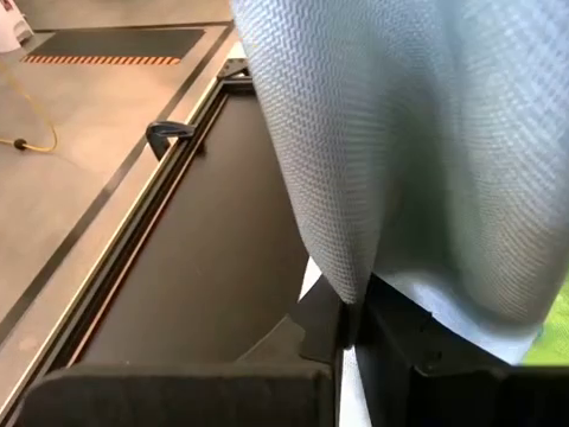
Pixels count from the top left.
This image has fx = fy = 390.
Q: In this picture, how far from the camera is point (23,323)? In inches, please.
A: Point (23,323) sits about 57.9 inches away.
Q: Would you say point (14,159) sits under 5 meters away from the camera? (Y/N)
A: Y.
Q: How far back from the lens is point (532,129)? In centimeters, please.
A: Depth: 6.5 centimeters.
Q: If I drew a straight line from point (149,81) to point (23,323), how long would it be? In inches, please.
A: They're about 63.8 inches apart.
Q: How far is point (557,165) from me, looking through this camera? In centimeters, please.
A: The depth is 6.7 centimeters.
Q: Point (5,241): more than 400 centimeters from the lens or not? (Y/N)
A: N.
